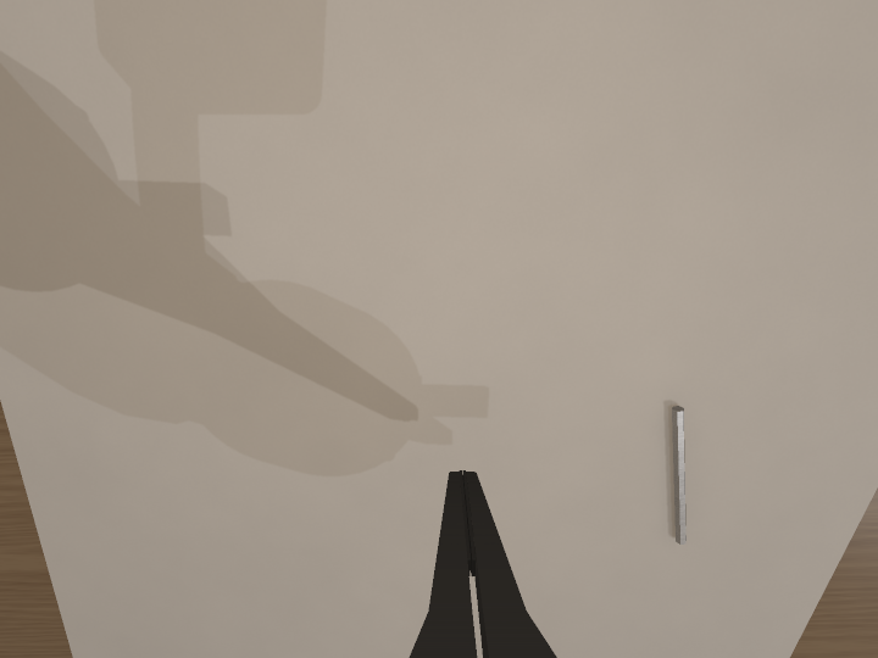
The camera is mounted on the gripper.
How much reach is still needed along the approach axis to get level with pixel (6,508)? Give it in cm.

2.4

How much reach is still needed along the approach axis to get level with the driver bit? Give it in cm.

1.2

How much reach is still needed along the approach axis to get level with pixel (48,152)? Give it in cm.

2.0

How much reach is still needed along the approach axis to get level with pixel (104,238)? Give it in cm.

2.0

The driver bit right of the gripper? Reply YES or NO.

YES

From the camera's perspective on the wrist, up or down to point at pixel (48,152)?

up

how far is pixel (104,238) off the gripper centerline, left or right? Give it in cm.

10.7 to the left

In the gripper frame, how far must I translate up or down so I'm aligned with pixel (6,508)? Give it in cm.

3.1 down

